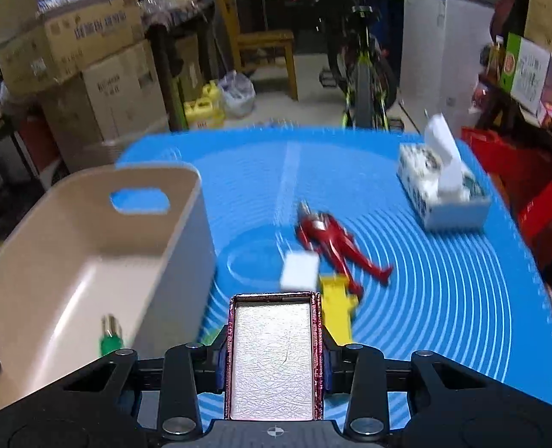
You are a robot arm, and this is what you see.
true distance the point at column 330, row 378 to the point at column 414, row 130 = 177.6 cm
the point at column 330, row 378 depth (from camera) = 9.2 cm
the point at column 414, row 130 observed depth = 160.1 cm
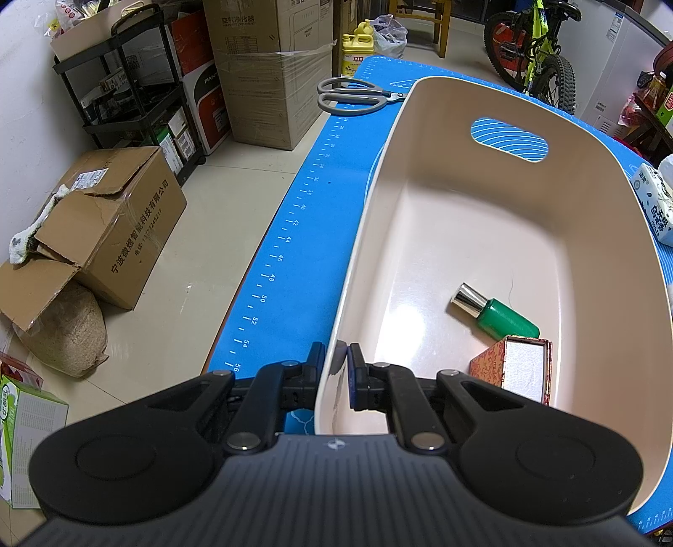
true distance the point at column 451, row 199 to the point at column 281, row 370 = 27.1 cm
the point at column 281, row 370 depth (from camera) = 10.1 cm
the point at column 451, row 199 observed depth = 30.7 cm
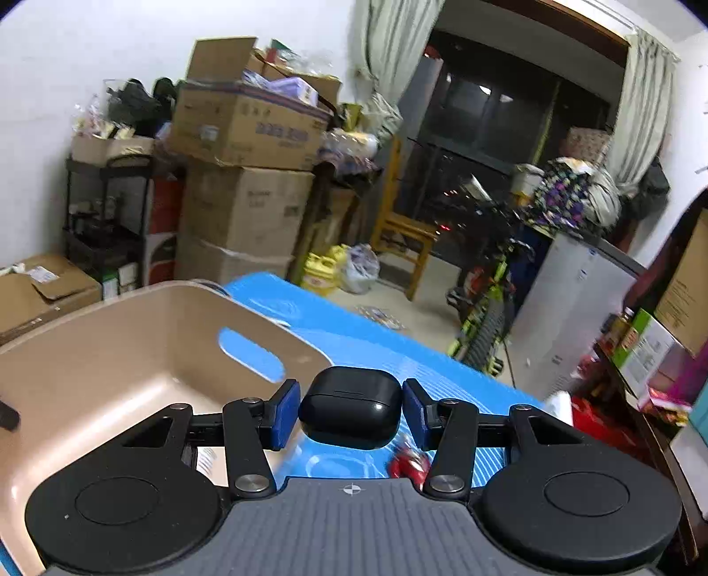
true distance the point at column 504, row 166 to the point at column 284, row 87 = 248.6 cm
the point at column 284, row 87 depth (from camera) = 87.7 cm
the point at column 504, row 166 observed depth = 264.1 cm
